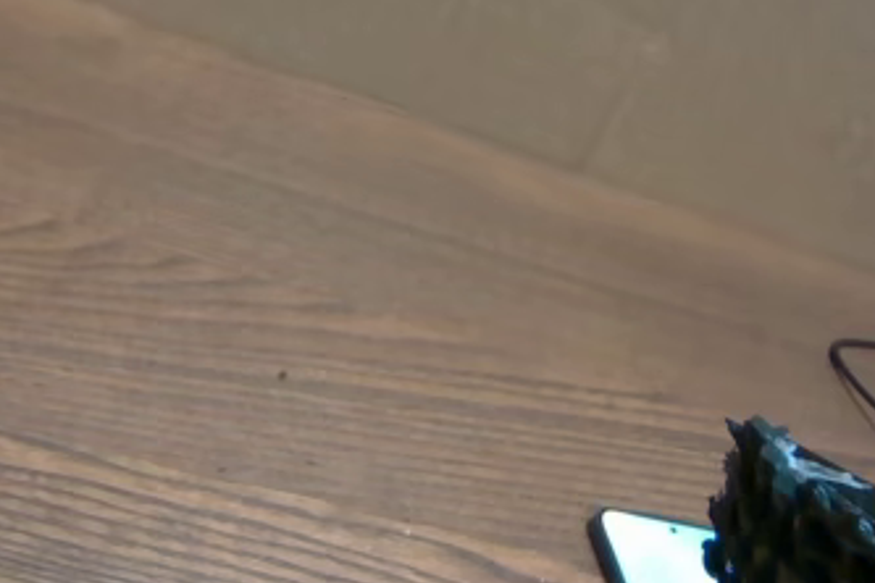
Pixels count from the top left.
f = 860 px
Relative to the end effector, the phone at (650, 547) falls on the right.
For the fingertips to be even with the phone at (650, 547), the arm must advance 169 mm.
To line the gripper up with the phone at (650, 547) in its own frame, it must move 215 mm down.
